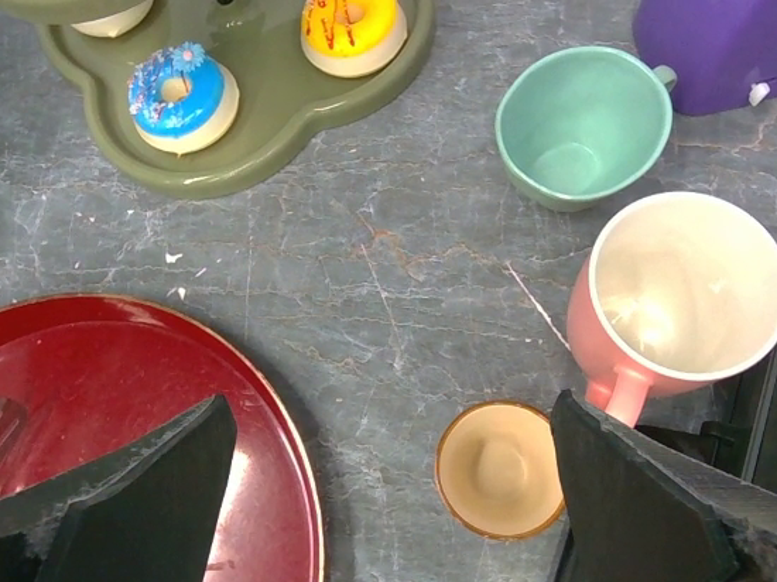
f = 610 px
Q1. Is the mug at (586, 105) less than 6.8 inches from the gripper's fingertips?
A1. No.

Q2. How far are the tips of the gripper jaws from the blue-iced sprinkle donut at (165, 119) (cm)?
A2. 30.6

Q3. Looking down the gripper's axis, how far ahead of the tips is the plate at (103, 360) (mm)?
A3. 142

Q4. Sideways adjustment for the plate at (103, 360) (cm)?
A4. left by 17.7

